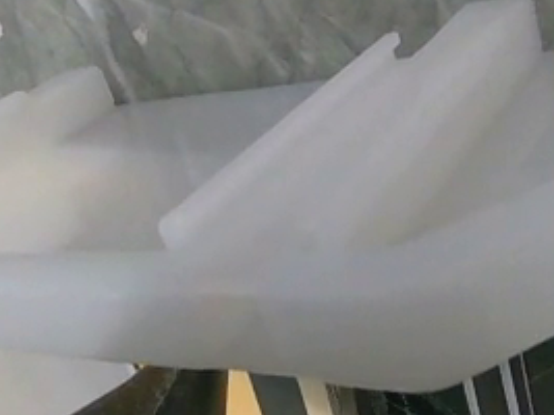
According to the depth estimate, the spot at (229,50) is 15.5 cm from the camera.
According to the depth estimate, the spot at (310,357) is 7.0 cm from the camera.
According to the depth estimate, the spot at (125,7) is 16.3 cm from the camera.
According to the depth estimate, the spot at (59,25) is 17.4 cm from the camera.
